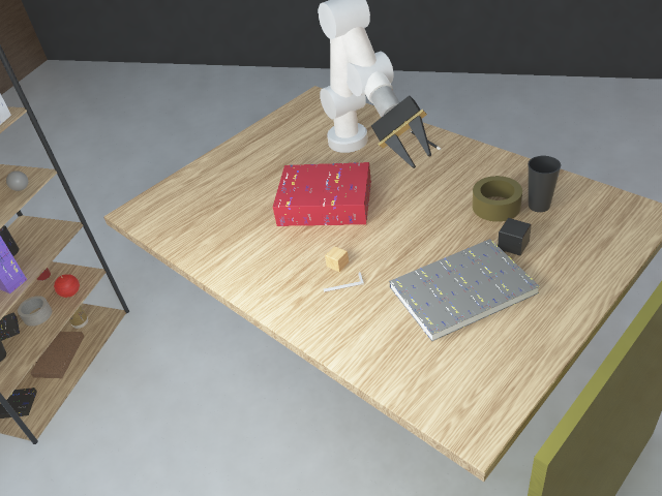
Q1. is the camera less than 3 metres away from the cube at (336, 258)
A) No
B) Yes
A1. B

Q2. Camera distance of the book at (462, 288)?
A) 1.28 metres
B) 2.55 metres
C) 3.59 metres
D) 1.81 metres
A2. A

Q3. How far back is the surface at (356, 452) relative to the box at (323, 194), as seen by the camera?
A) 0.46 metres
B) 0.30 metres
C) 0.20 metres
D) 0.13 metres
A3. A

